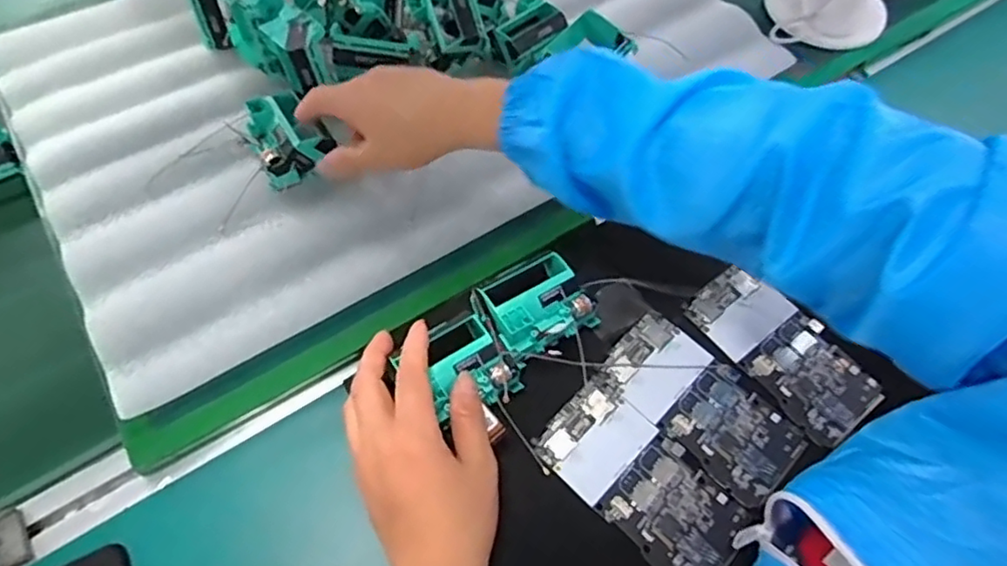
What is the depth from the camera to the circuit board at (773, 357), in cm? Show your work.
Opposite edges: (712, 279), (858, 423)
Real size across the line of sight ≈ 14.3 cm
Size in the image = √((858 - 712)² + (423 - 279)²) = 205 px
Focal length ≈ 620 px
Distance from the camera = focal length × real size / size in the image = 620 × 14.3 / 205 = 43.2 cm
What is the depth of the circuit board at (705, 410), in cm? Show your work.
Opposite edges: (625, 334), (783, 479)
Real size across the line of sight ≈ 14.2 cm
Size in the image = √((783 - 625)² + (479 - 334)²) = 214 px
Distance from the camera = focal length × real size / size in the image = 620 × 14.2 / 214 = 41.1 cm
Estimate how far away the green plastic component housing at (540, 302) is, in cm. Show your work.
Opposite edges: (480, 320), (575, 274)
Real size across the line of sight ≈ 7.1 cm
Size in the image = √((575 - 480)² + (320 - 274)²) = 106 px
Distance from the camera = focal length × real size / size in the image = 620 × 7.1 / 106 = 41.5 cm
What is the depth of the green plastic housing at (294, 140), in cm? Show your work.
Opposite edges: (256, 97), (298, 183)
Real size across the line of sight ≈ 7.6 cm
Size in the image = √((298 - 256)² + (183 - 97)²) = 96 px
Distance from the camera = focal length × real size / size in the image = 620 × 7.6 / 96 = 49.1 cm
